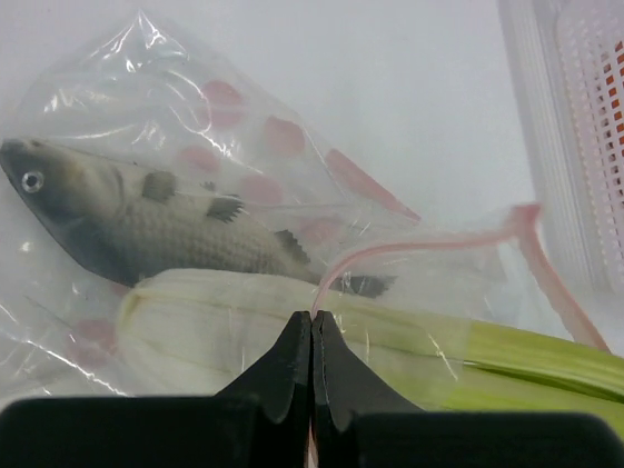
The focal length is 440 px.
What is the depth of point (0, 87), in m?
0.22
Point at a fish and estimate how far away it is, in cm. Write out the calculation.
Position in the image: (124, 219)
Edges: (19, 196), (311, 270)
Apparent size = √((311 - 19)² + (270 - 196)²) = 301 px
Physical size ≈ 15.7 cm
Distance from the camera = focal length · physical size / apparent size = 440 · 15.7 / 301 = 23.0 cm
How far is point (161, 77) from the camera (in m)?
0.26
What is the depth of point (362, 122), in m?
0.31
